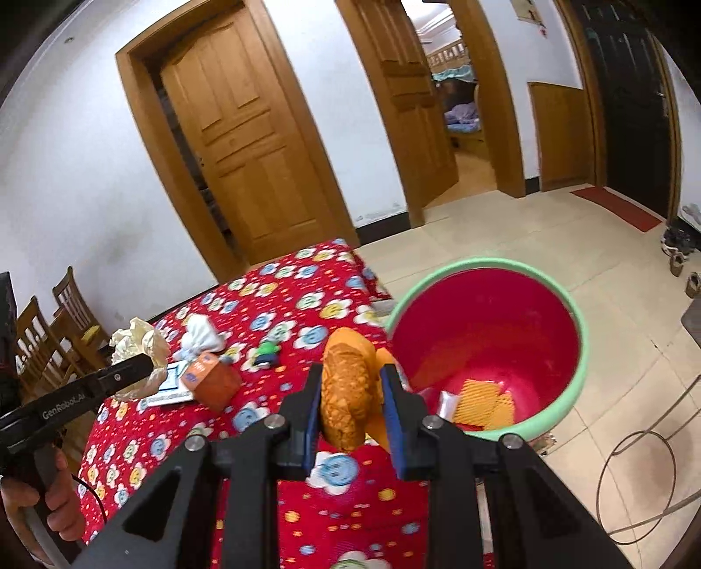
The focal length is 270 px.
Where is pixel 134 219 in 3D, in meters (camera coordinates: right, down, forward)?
(-1.425, -0.556, 1.276)

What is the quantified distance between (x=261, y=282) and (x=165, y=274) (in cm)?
159.9

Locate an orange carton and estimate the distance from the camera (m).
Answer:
(210, 379), 0.242 m

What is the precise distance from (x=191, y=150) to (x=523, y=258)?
2203 millimetres

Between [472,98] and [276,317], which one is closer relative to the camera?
[276,317]

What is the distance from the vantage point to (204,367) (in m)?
0.246

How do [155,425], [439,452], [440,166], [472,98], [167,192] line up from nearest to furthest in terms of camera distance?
[439,452]
[155,425]
[167,192]
[440,166]
[472,98]

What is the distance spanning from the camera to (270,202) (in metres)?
1.698

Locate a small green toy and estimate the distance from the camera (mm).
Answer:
(267, 352), 286 mm

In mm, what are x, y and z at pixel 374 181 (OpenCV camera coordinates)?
(135, -718, 1452)

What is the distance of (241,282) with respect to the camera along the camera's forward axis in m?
0.488

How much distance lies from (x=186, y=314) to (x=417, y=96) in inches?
80.67

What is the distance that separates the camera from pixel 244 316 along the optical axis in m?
0.389

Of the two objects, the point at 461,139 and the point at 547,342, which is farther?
the point at 461,139

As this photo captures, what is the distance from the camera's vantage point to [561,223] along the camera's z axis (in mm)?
1218

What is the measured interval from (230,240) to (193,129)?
3.094 ft

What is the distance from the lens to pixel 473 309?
1.183 feet

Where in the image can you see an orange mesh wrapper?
[348, 390]

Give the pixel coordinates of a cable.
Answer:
[674,467]

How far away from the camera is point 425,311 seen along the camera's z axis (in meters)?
0.358

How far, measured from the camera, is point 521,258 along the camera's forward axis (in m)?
1.116
